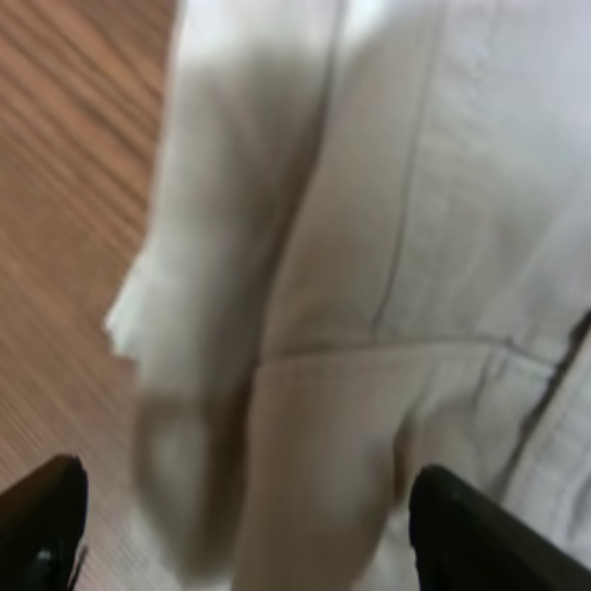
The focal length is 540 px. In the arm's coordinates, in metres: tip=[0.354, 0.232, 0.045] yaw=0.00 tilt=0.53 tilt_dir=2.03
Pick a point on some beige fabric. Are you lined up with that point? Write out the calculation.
Beige fabric: pixel (442, 161)
Going straight down, the gripper lands at: (292, 431)
Error right in the image ≈ 0.036 m
Error up in the image ≈ 0.069 m
Image right, in the arm's axes = (cos(yaw), sin(yaw)) = (cos(0.00), sin(0.00)) = (1.000, 0.000)
Image up, in the arm's axes = (-sin(yaw), cos(yaw)) = (0.000, 1.000)
Move = error right × image right + error up × image up = 0.036 × (1.000, 0.000) + 0.069 × (0.000, 1.000) = (0.036, 0.069) m
Goal = tip + move = (0.354, 0.232) + (0.036, 0.069) = (0.390, 0.301) m
Distance to move = √(0.036² + 0.069²) = 0.078 m
Lined up (within 0.02 m)? 0.078 ≥ 0.02, so no
